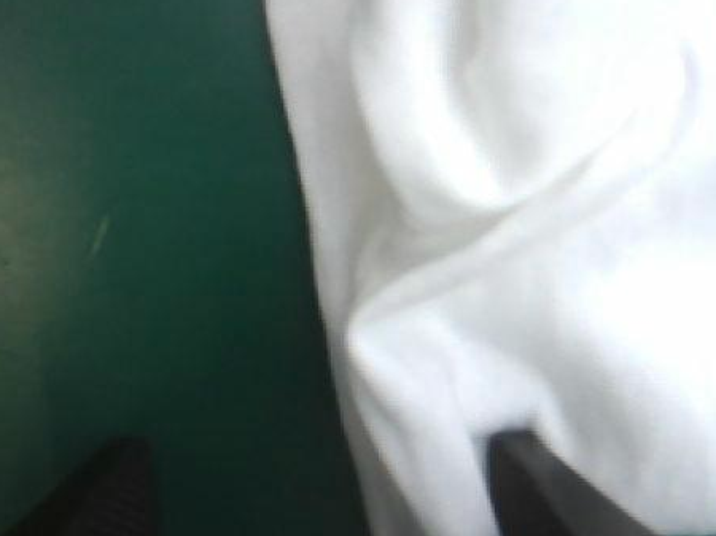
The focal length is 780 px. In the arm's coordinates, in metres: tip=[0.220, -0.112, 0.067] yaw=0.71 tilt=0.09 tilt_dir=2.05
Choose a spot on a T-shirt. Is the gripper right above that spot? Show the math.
T-shirt: at (578, 177)
Spot straight below the gripper: (326, 488)
Gap right in the picture ≈ 0.031 m
Gap up in the picture ≈ 0.048 m
Picture right, in the arm's axes = (cos(yaw), sin(yaw)) = (cos(0.71), sin(0.71)) = (0.758, 0.652)
Picture up, in the arm's axes = (-sin(yaw), cos(yaw)) = (-0.652, 0.758)
Move = gap right * picture right + gap up * picture up = 0.031 * (0.758, 0.652) + 0.048 * (-0.652, 0.758) = (-0.008, 0.057) m
Target = tip + move = (0.220, -0.112) + (-0.008, 0.057) = (0.212, -0.055) m
Distance to move = sqrt((-0.008)^2 + 0.057^2) = 0.058 m
Lined up (within 0.02 m)? 0.058 >= 0.02, so no
